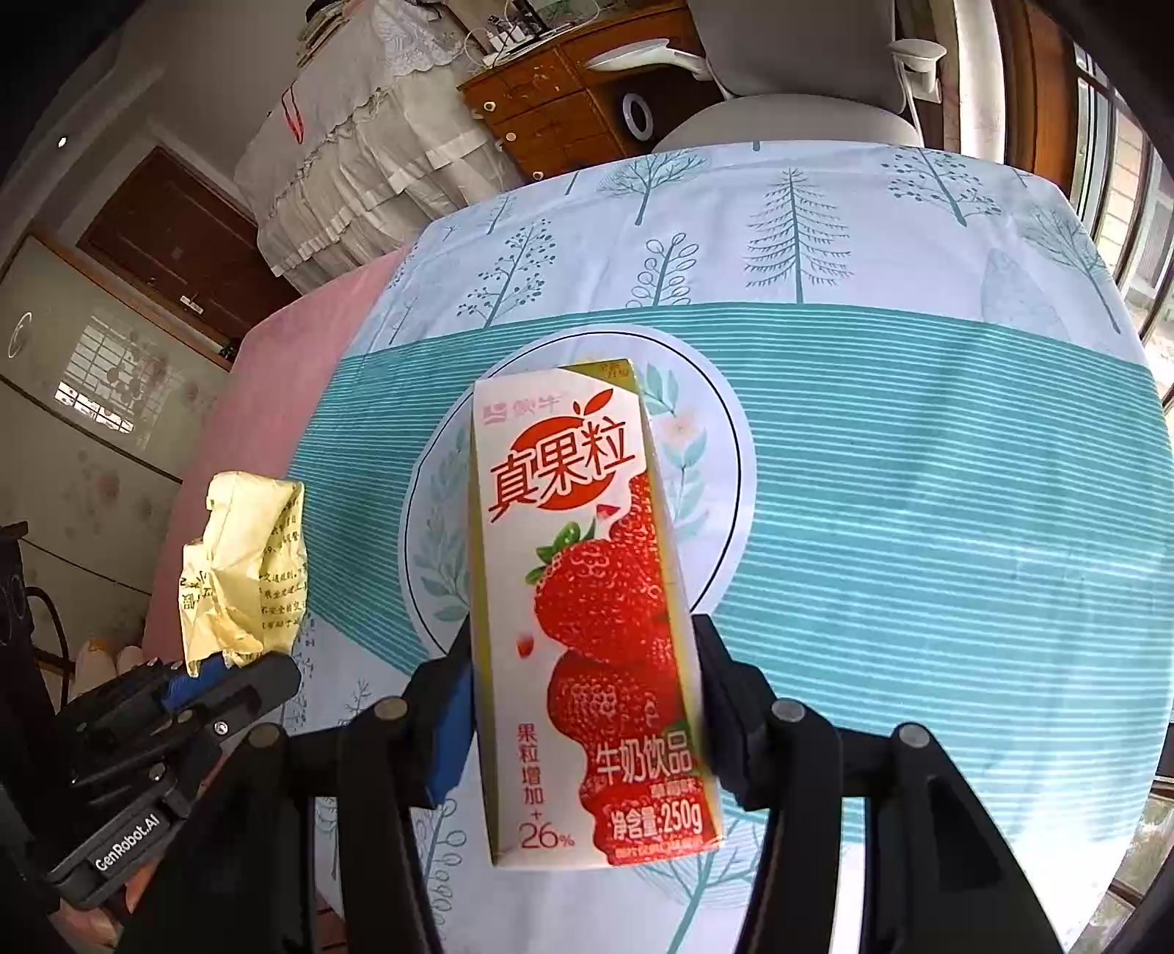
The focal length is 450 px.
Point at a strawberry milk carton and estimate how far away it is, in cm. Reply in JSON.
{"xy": [585, 654], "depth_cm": 9.5}
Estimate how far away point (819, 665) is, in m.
0.14
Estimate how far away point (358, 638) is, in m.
0.25
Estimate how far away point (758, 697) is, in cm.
8.0
